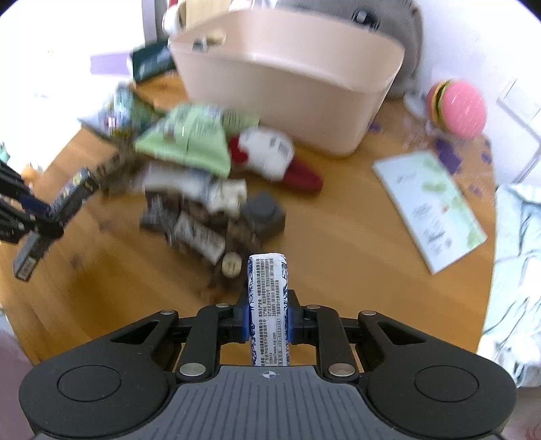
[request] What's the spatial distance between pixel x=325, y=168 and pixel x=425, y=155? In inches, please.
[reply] about 7 inches
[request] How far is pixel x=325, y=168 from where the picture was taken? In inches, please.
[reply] about 12 inches
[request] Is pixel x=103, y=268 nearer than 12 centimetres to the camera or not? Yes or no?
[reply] no
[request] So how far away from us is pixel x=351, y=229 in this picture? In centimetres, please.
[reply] about 27 centimetres
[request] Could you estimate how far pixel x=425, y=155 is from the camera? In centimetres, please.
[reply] about 31 centimetres
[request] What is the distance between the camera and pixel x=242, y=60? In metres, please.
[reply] about 0.24 metres
